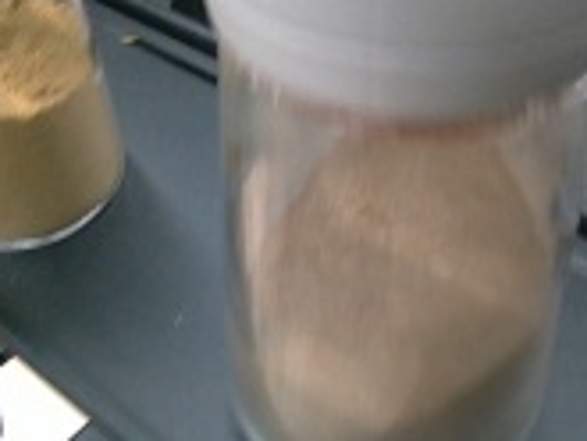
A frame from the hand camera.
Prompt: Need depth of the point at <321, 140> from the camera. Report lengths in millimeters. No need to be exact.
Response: 112

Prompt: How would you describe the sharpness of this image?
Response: The image is blurry and lacks fine detail.

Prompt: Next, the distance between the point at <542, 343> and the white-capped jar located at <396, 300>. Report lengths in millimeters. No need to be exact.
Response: 39

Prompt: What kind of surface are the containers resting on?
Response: A dark grey, flat surface

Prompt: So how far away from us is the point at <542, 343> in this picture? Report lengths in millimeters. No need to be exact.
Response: 145

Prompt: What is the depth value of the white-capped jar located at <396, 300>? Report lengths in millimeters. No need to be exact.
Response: 124

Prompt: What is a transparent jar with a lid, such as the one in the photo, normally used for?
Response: Storing and protecting its contents

